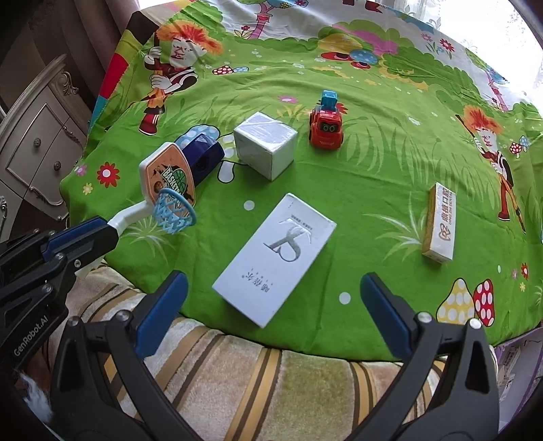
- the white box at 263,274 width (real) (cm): 4.0
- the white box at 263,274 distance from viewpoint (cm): 12.2
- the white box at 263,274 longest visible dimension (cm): 8.0
